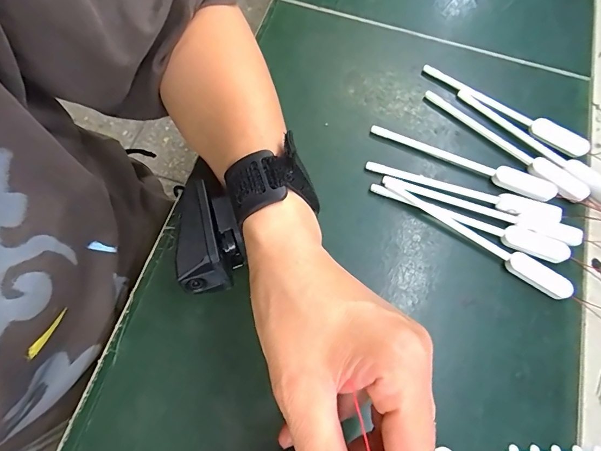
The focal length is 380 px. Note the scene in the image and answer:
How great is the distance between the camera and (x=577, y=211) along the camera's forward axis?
0.946ft

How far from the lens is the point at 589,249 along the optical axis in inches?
10.94

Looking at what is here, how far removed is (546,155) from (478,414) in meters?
0.20

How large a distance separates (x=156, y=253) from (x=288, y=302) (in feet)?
0.47

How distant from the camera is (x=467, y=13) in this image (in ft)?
1.18

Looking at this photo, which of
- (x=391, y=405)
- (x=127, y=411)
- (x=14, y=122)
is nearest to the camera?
(x=391, y=405)

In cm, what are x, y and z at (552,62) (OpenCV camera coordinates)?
(22.8, -14.7, 34.2)

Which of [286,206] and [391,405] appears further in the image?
[286,206]

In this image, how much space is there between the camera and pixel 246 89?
241 millimetres

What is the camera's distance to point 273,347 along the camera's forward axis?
0.542ft

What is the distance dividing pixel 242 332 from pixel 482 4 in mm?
372

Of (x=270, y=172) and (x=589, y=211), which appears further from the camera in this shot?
(x=589, y=211)

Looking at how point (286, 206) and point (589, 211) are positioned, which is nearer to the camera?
point (286, 206)

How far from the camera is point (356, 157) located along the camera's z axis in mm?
304

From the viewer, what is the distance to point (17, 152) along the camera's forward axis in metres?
0.20

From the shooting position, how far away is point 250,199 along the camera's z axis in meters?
0.20

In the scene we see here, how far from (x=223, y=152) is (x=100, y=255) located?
14.7cm

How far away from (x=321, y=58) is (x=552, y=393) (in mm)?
311

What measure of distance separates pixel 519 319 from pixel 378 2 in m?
0.30

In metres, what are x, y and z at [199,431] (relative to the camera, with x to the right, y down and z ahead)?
(-0.062, 0.125, 0.233)

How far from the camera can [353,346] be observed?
0.16 meters

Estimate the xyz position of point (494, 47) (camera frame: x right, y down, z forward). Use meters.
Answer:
(0.177, -0.163, 0.347)

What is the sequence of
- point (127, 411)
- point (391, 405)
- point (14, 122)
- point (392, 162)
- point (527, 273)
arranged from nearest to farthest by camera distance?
point (391, 405) → point (14, 122) → point (127, 411) → point (527, 273) → point (392, 162)
